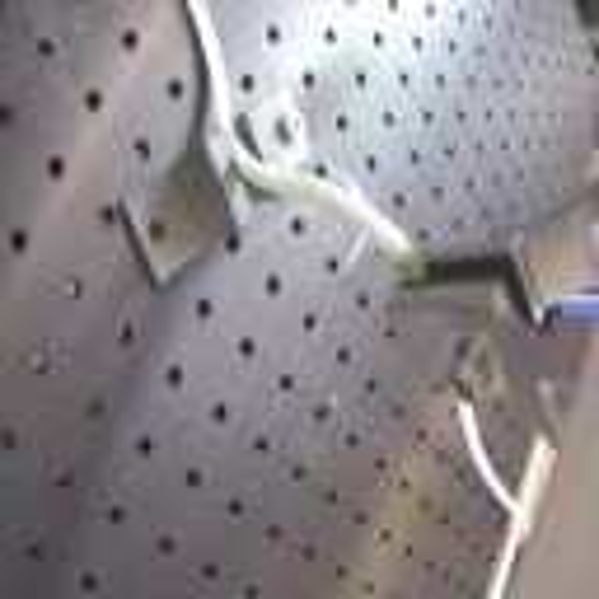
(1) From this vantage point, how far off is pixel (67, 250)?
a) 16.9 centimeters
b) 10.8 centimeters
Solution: a
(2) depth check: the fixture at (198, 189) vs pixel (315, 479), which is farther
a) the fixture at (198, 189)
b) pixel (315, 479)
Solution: b
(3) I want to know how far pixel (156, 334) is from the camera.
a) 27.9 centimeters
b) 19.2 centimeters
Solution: b
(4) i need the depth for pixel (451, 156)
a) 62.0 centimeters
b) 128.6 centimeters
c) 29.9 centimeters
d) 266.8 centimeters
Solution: c
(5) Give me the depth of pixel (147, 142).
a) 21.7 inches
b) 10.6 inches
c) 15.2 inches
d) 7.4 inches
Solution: d
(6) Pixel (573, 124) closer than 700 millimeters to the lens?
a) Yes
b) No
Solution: a
